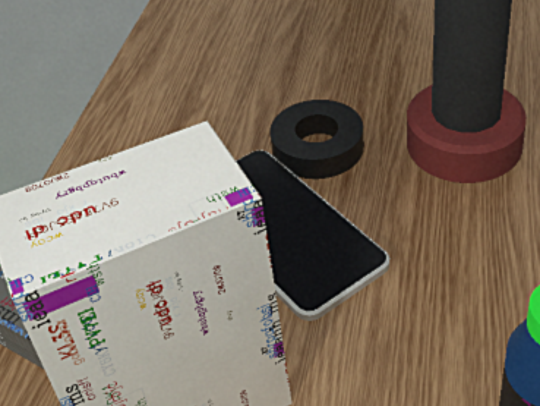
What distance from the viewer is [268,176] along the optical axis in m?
0.606

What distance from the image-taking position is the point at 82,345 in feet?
1.247

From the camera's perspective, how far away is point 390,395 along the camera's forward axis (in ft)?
1.575

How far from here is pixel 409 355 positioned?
0.497 metres

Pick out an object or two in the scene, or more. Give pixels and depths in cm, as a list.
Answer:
- box (147,301): 38.1 cm

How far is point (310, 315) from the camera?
517 mm

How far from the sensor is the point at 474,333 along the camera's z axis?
0.502 m

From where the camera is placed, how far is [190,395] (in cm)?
43.6
